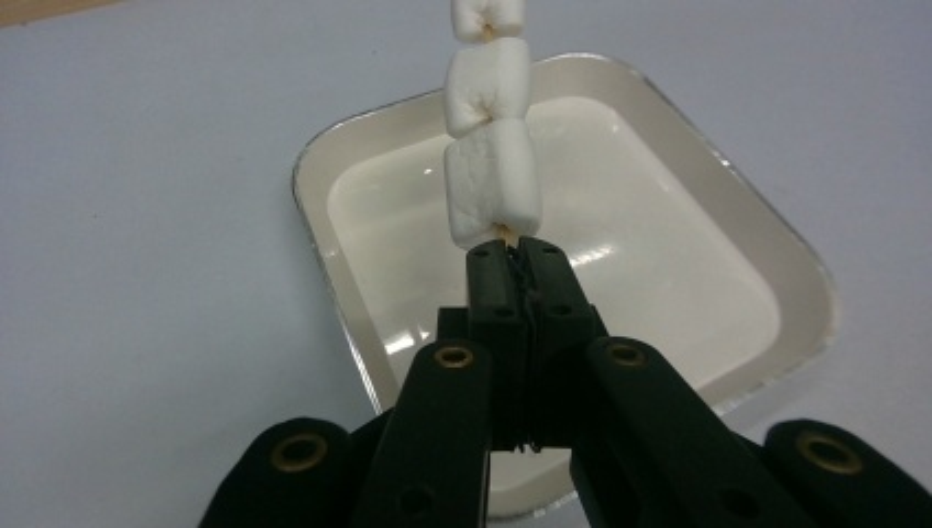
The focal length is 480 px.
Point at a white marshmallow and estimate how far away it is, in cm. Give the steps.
Location: (486, 93)
Edges: (445, 97), (528, 75)
Size in the image = sqrt((528 - 445)^2 + (97 - 75)^2) = 86 px
Physical size: about 2.0 cm
Depth = focal length * physical size / size in the image = 480 * 2.0 / 86 = 11.2 cm
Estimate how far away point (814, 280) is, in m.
0.158
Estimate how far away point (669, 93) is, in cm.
22.4
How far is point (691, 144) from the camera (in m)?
0.187
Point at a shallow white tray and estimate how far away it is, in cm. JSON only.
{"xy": [704, 280], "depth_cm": 17.3}
